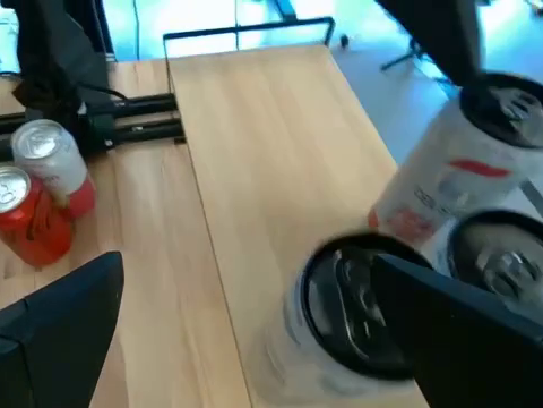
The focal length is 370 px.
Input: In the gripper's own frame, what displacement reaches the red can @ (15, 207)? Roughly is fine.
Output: Shift 21 centimeters to the left, 7 centimeters down and 23 centimeters forward.
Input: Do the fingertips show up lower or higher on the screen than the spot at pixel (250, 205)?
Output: The fingertips are lower in the picture.
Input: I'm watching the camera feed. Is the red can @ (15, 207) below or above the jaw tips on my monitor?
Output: In the image, the red can @ (15, 207) is above the jaw tips.
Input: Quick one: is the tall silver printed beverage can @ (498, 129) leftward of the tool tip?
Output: no
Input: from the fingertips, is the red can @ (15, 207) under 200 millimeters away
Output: no
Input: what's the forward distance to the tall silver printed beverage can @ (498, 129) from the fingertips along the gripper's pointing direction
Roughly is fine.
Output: 8 centimeters from the fingertips.
